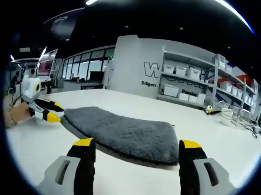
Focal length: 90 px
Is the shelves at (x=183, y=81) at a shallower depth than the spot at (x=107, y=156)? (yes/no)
no

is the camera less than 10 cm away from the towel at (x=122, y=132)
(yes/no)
no

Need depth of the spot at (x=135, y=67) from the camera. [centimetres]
263.9 cm

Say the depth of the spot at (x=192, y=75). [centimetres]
164.6 cm

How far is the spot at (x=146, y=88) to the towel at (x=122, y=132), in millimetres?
2528 mm

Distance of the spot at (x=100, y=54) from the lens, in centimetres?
356.6 cm

